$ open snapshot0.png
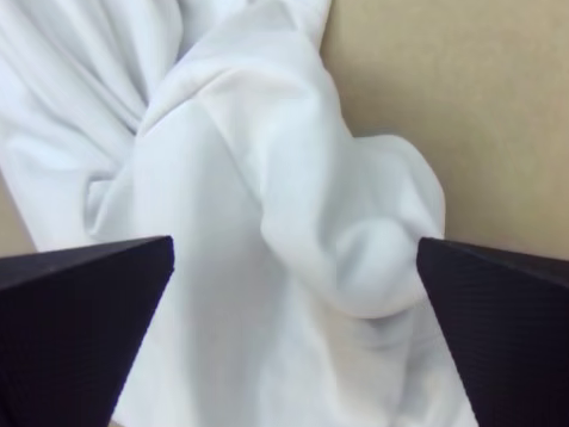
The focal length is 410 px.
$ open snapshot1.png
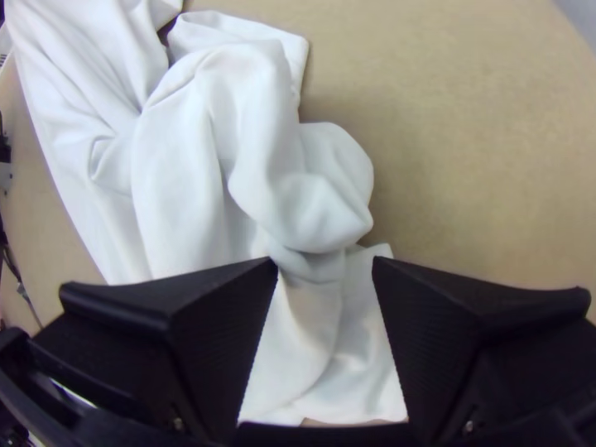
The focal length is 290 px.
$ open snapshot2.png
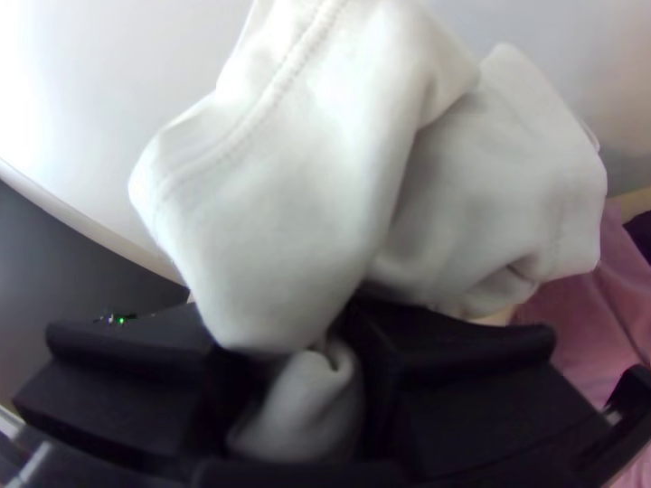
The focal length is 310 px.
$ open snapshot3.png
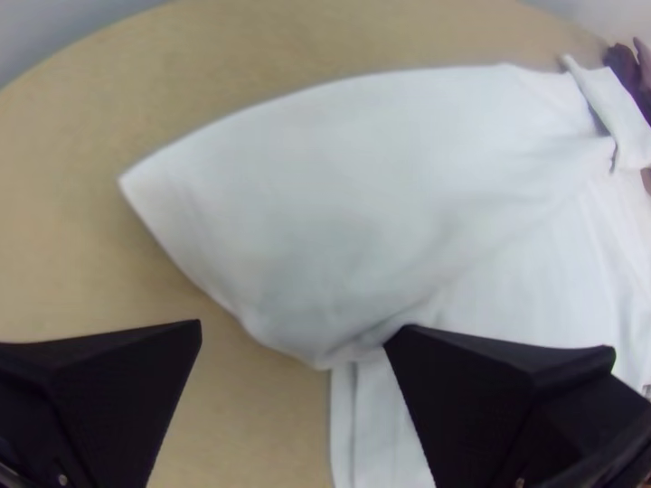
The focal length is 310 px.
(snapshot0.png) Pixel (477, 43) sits 19 centimeters from the camera.
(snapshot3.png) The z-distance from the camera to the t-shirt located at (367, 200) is 14 centimeters.
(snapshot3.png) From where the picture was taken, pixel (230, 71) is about 16 centimeters away.
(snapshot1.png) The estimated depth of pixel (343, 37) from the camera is 17 centimeters.
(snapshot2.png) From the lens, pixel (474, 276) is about 9 centimeters away.
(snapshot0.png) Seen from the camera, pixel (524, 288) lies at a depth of 6 centimeters.
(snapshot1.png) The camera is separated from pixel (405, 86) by 17 centimeters.
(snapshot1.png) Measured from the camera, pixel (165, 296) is 5 centimeters away.
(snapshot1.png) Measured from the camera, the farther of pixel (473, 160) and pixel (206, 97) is pixel (473, 160).
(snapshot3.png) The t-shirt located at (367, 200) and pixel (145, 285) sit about 11 centimeters from each other.
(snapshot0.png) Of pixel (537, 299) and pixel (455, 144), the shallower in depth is pixel (537, 299).
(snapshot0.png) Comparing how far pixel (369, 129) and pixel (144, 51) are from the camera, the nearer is pixel (144, 51).
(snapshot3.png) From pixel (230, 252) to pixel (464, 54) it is 23 centimeters.
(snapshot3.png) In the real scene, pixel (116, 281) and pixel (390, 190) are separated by 14 centimeters, point to point.
